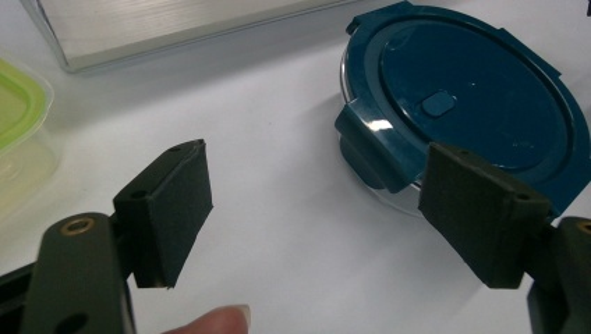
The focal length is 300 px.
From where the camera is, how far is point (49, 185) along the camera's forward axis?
0.555ft

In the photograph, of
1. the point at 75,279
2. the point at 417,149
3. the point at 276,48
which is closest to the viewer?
the point at 75,279

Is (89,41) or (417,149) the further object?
(89,41)

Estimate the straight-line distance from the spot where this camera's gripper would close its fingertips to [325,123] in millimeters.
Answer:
127

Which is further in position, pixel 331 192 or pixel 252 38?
pixel 252 38

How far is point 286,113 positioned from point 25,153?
6.41 inches

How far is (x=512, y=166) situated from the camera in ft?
0.495

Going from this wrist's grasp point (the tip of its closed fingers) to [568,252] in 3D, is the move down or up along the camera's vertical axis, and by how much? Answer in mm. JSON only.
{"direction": "down", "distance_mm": 22}

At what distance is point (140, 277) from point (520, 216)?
9.6cm

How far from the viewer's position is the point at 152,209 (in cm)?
7.2

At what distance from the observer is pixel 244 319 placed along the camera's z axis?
15.6cm

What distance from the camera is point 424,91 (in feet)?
0.536

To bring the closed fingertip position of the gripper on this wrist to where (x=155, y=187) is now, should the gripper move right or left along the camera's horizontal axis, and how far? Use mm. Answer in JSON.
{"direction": "left", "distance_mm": 40}

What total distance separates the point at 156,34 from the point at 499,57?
9.29 inches

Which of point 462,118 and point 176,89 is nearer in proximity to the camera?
point 462,118

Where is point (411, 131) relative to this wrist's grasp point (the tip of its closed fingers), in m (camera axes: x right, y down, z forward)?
(0.054, -0.013, 0.044)

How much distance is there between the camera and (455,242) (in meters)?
0.091

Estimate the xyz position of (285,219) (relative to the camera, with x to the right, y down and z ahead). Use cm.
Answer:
(-0.7, 3.2, 18.7)

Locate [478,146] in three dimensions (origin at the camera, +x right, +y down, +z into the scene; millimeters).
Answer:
(93, -10, 152)

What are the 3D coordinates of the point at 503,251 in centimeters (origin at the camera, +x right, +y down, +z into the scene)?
(5.2, 2.1, 7.6)

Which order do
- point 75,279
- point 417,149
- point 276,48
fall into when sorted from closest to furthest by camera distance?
point 75,279 < point 417,149 < point 276,48

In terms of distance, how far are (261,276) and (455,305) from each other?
0.388 feet

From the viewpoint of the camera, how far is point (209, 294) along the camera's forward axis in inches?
6.23

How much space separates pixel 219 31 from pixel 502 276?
0.245 m

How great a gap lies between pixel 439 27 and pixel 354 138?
0.107 meters

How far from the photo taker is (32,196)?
0.164m

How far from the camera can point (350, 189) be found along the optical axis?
206 mm
